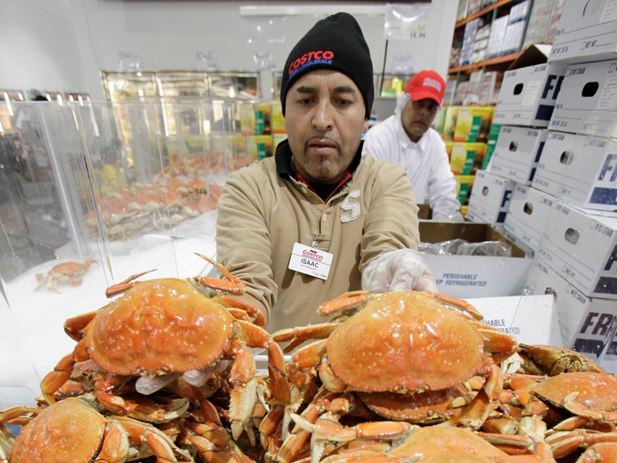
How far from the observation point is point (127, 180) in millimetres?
2111

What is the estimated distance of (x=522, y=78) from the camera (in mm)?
2279

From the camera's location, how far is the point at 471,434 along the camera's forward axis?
58cm

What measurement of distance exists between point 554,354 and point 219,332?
42.9 inches

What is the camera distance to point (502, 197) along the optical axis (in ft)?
8.07

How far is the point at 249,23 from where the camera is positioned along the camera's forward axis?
13.7 ft

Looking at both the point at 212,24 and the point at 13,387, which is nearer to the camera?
the point at 13,387

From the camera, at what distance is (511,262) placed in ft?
6.58

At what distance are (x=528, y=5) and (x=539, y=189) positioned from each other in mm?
3133

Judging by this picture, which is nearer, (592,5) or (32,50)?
(592,5)

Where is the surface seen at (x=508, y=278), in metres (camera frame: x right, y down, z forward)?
(1.41, 0.33, 2.06)

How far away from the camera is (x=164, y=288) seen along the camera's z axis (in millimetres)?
729

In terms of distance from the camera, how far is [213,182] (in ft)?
11.4

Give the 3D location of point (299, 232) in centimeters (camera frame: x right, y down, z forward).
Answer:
(-5, 0, 153)

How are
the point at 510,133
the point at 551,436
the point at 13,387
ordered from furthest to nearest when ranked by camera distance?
the point at 510,133
the point at 13,387
the point at 551,436

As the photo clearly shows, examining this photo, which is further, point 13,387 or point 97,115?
point 97,115

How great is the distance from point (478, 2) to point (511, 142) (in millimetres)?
4111

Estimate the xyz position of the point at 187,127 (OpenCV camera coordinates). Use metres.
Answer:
(-1.26, -1.08, 3.04)

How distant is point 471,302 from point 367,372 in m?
1.31

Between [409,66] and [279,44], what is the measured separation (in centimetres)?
261

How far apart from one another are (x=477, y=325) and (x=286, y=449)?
0.56 metres

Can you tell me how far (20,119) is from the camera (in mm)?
1284

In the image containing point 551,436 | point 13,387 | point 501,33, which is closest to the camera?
point 551,436
